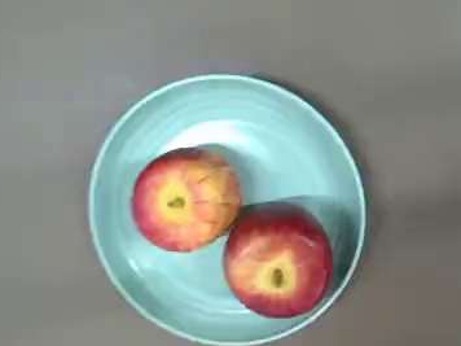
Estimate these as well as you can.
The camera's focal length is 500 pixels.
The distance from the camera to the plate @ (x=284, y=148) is 358 millimeters.
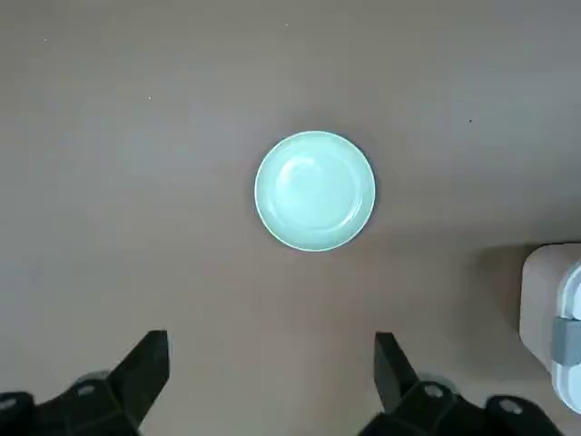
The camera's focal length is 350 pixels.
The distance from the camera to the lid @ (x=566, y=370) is 475 millimeters.
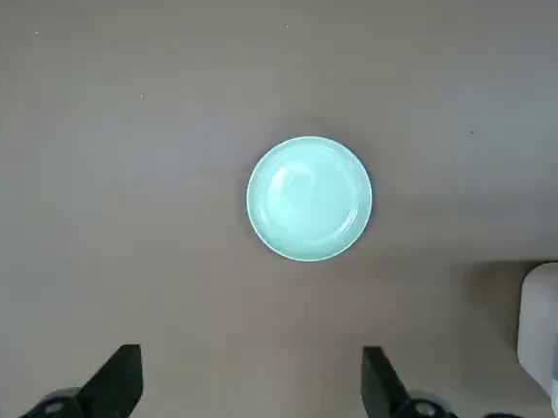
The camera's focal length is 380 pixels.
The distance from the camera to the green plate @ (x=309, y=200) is 612 millimeters.
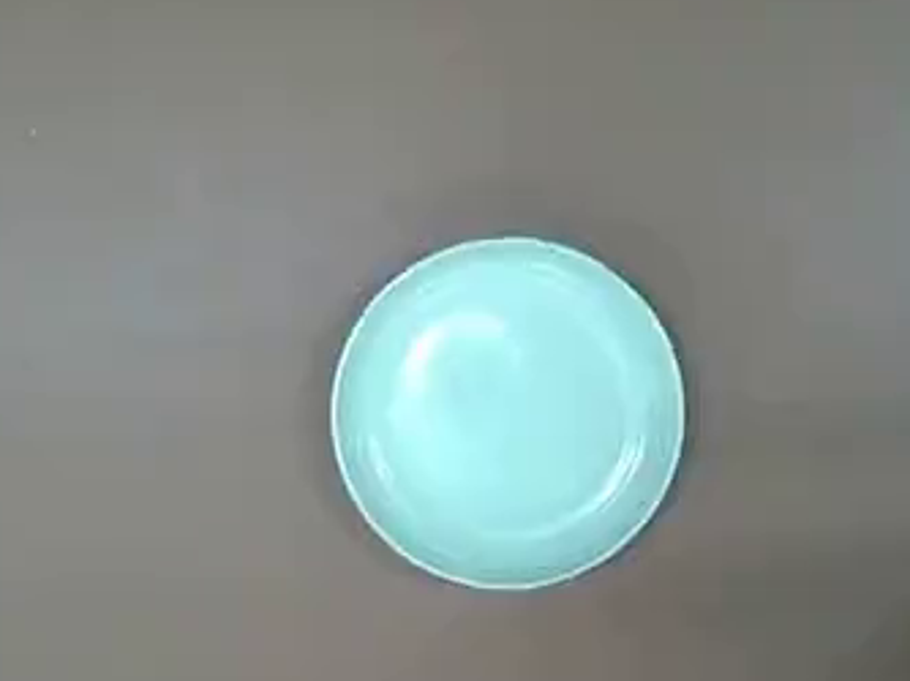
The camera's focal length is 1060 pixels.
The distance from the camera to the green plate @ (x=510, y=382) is 611 millimeters.
